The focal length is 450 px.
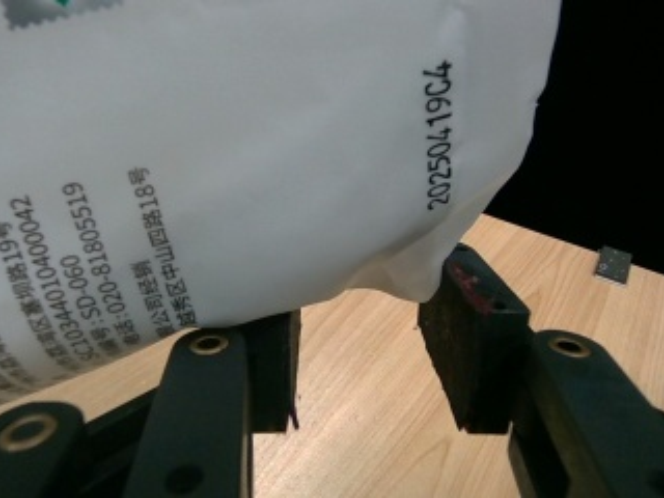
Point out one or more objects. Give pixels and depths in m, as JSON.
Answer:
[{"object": "small grey square", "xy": [615, 266], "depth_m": 0.336}, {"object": "bulging bag", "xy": [189, 156], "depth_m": 0.059}]

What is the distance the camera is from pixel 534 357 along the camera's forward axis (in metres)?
0.070

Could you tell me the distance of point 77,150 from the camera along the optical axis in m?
0.056

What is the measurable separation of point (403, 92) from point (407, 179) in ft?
0.041

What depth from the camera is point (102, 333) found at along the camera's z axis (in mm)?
67

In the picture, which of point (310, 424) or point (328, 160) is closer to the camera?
point (328, 160)

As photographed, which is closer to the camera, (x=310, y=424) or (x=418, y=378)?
(x=310, y=424)

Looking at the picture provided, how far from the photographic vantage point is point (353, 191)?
65mm

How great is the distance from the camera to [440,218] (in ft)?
0.240

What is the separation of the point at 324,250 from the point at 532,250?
1.048ft

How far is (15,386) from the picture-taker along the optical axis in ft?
0.222

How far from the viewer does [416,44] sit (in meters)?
0.059

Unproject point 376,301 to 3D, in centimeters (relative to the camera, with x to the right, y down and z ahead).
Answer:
(2.8, 3.3, 28.5)

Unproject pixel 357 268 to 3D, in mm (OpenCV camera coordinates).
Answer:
(4, 3, 76)

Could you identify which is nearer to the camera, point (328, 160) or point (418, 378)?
point (328, 160)

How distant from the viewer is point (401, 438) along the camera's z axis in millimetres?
206

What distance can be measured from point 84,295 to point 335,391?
179 mm

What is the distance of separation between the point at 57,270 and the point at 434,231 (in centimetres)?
5.8
